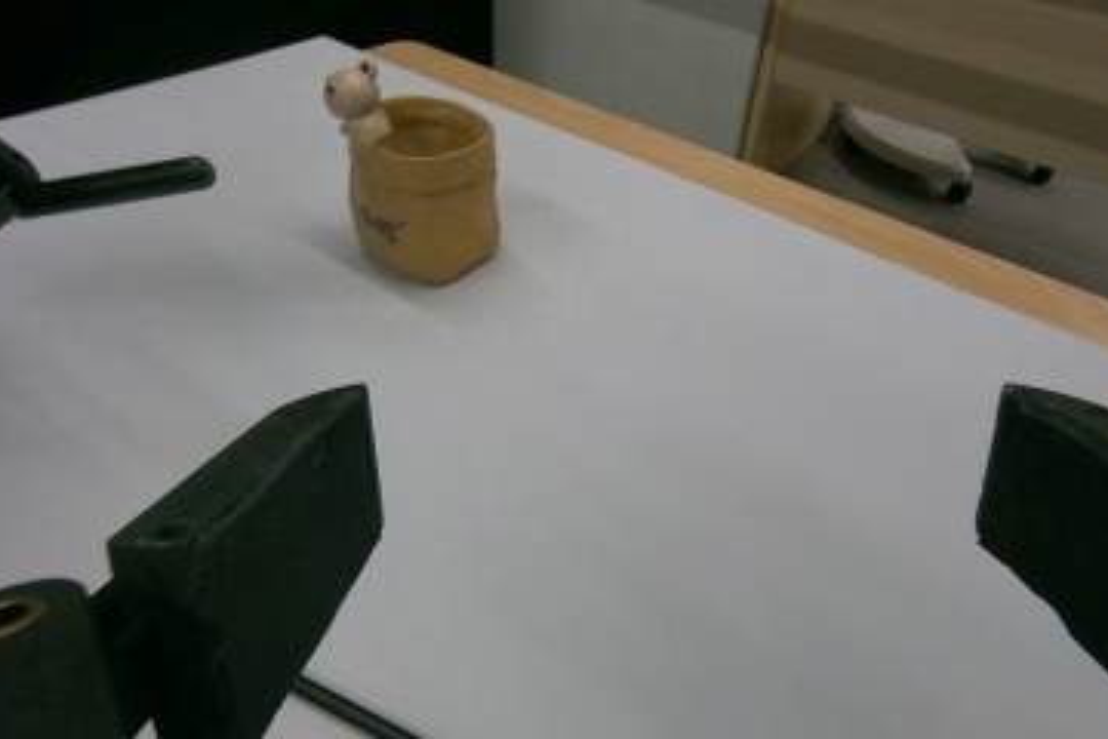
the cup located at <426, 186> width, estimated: 0.08 metres
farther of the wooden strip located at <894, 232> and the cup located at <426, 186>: The wooden strip
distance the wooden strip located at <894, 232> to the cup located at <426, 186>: 0.34 metres
